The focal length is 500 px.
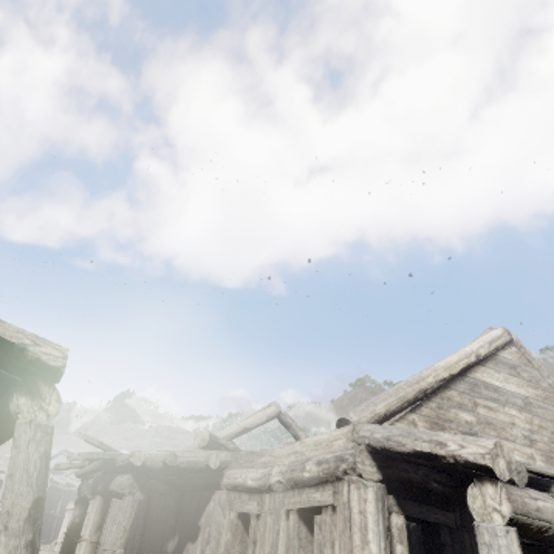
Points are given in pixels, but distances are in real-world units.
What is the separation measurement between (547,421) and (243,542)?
6.80m

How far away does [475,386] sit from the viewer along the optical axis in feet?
34.6

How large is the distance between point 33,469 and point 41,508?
399 millimetres

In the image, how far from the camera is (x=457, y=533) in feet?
27.6

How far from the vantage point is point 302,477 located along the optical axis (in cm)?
874

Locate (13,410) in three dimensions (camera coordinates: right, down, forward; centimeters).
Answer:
(-303, 154, 524)

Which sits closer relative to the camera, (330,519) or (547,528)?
(547,528)

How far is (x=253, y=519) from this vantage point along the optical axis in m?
9.69

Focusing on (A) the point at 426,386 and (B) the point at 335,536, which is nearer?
(B) the point at 335,536

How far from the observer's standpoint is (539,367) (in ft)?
38.7

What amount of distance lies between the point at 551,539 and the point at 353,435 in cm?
278

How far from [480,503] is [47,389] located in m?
5.28

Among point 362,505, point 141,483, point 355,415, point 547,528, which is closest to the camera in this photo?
point 547,528

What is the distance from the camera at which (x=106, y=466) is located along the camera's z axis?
1139 cm

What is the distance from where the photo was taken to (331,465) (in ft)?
26.9

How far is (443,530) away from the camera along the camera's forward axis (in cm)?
818

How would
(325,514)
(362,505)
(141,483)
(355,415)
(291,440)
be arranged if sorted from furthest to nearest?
1. (291,440)
2. (141,483)
3. (355,415)
4. (325,514)
5. (362,505)

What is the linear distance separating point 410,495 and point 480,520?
221 centimetres

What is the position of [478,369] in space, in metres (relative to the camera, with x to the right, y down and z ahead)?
(3.99, 1.90, 10.80)

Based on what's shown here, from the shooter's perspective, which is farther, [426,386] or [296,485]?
[426,386]

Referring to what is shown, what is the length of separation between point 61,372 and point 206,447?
6766 mm

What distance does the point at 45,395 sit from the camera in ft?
17.8

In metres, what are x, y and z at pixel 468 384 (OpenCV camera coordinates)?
(3.66, 2.15, 10.46)
